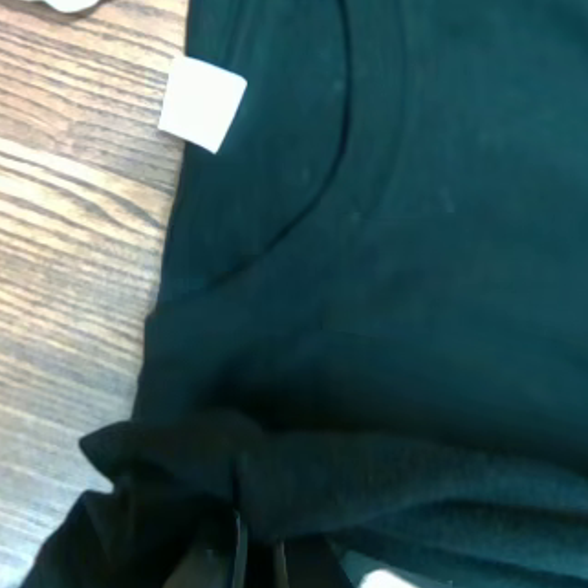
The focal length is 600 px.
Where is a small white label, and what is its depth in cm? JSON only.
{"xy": [207, 88], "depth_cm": 20.9}
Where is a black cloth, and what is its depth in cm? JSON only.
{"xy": [495, 372], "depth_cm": 22.5}
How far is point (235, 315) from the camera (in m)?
0.218
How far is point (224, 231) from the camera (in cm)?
21.7
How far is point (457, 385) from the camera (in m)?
0.225
